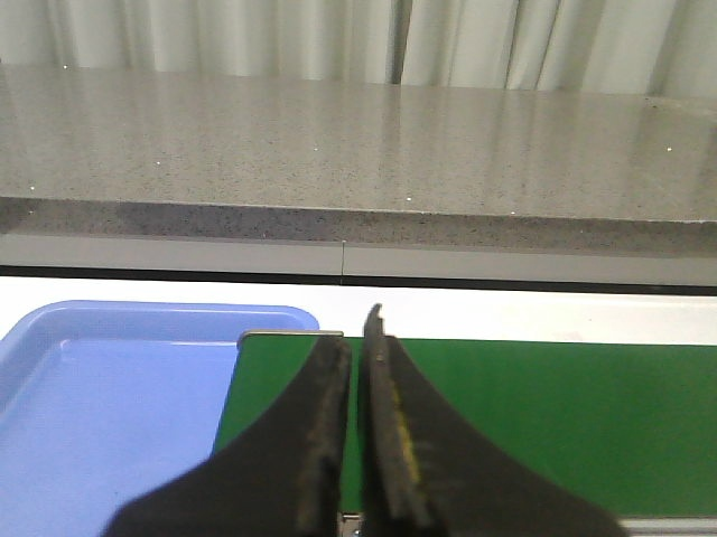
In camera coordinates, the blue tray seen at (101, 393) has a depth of 45.5 centimeters.
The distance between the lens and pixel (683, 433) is 35.2 centimeters.
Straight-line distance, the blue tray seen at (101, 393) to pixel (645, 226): 54.2 centimeters.
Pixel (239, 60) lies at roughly 109.5 centimeters from the camera.
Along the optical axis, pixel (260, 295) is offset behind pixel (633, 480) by 27.5 centimeters.
